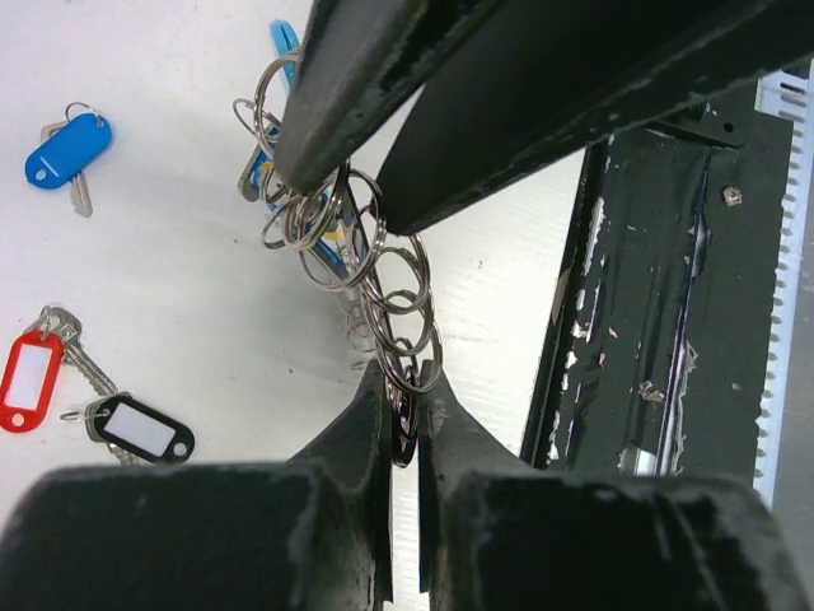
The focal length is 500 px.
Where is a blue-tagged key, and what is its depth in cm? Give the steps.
Location: (66, 153)
Opposite edges: (31, 183), (105, 120)
Size in the image = √((105 - 31)² + (183 - 120)²) = 97 px
Real size ≈ 4.8 cm
Distance from the camera = focal length · real size / size in the image = 500 · 4.8 / 97 = 24.7 cm
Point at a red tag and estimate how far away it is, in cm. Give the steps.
Location: (34, 359)
Opposite edges: (13, 432), (41, 338)
Size in the image = √((41 - 13)² + (432 - 338)²) = 98 px
Real size ≈ 4.5 cm
Distance from the camera = focal length · real size / size in the image = 500 · 4.5 / 98 = 23.0 cm
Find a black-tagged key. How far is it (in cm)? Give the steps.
Location: (125, 423)
Opposite edges: (98, 407), (189, 458)
Size in the image = √((189 - 98)² + (458 - 407)²) = 104 px
Real size ≈ 5.0 cm
Distance from the camera = focal length · real size / size in the image = 500 · 5.0 / 104 = 24.0 cm
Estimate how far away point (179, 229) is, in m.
0.26
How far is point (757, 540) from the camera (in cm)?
3.0
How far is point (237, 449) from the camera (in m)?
0.24
